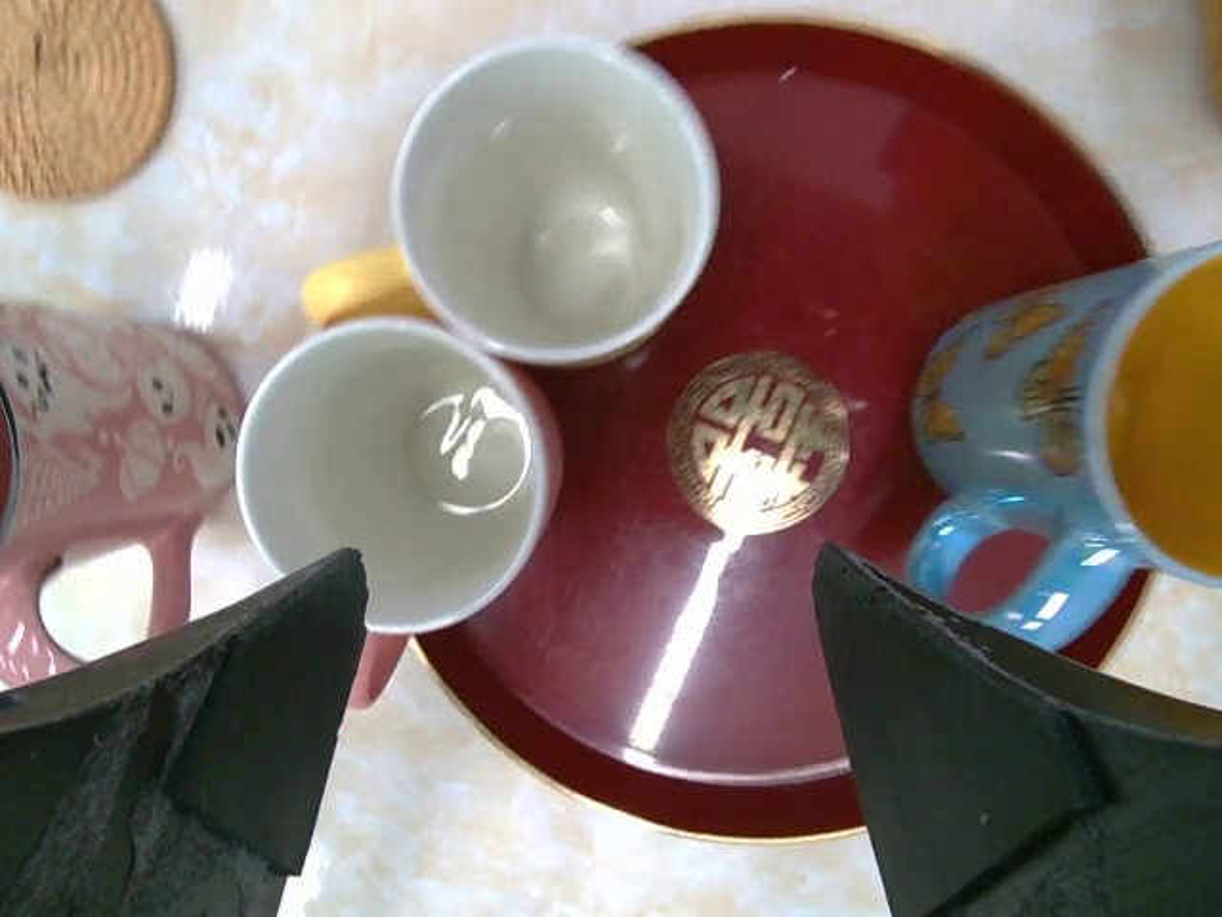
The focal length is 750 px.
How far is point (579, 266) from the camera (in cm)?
28.2
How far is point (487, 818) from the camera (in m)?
0.313
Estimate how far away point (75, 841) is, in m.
0.066
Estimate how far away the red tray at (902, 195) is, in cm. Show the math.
True size ≈ 29.9 cm
Edge pixels: (643, 817), (930, 53)
Apparent size = √((930 − 643)² + (817 − 53)²) = 816 px
Depth = focal length × true size ÷ apparent size = 750 × 29.9 ÷ 816 = 27.5 cm
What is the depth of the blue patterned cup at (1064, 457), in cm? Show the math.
True size ≈ 10.3 cm
Edge pixels: (1064, 283), (1064, 644)
Apparent size = 644 − 283 = 361 px
Depth = focal length × true size ÷ apparent size = 750 × 10.3 ÷ 361 = 21.4 cm
